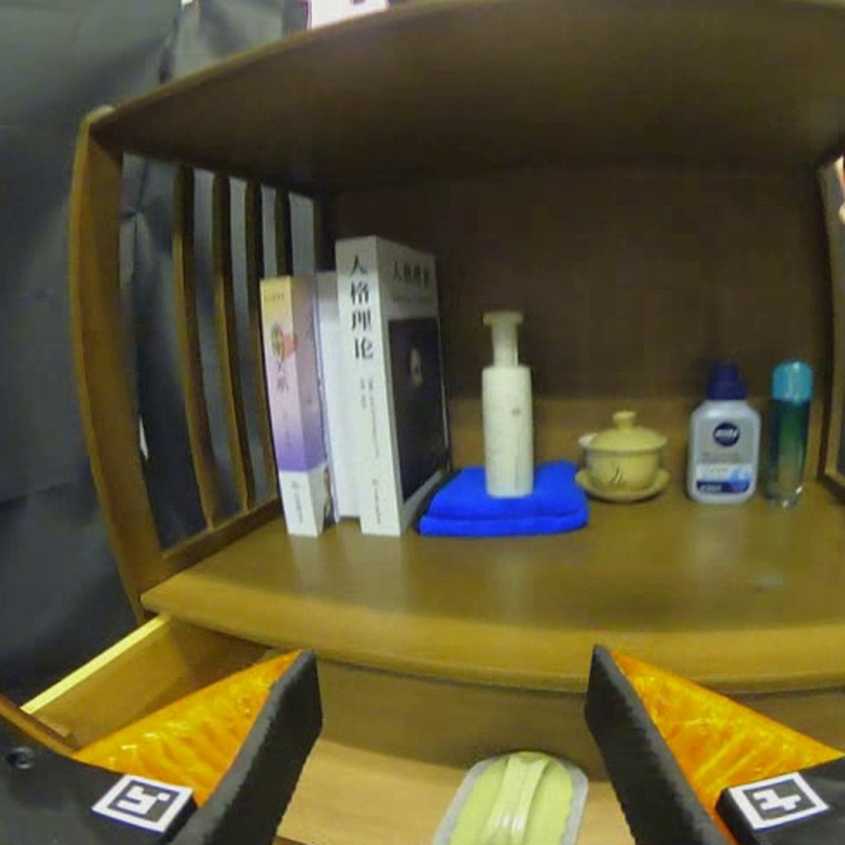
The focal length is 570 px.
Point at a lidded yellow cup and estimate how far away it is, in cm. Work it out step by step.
Pixel: (624, 456)
Opposite edges: (579, 459), (669, 454)
Size in the image = √((669 − 579)² + (459 − 454)²) = 90 px
Actual size ≈ 8.2 cm
Depth = focal length × actual size ÷ size in the image = 570 × 8.2 ÷ 90 = 51.9 cm
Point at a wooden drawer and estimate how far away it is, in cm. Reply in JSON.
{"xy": [381, 804], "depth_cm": 26.7}
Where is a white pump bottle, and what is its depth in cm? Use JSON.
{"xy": [508, 406], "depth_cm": 48.8}
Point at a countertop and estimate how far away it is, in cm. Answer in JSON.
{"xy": [554, 594], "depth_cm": 33.8}
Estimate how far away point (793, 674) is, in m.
0.22
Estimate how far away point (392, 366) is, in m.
0.44
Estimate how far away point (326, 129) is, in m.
0.37
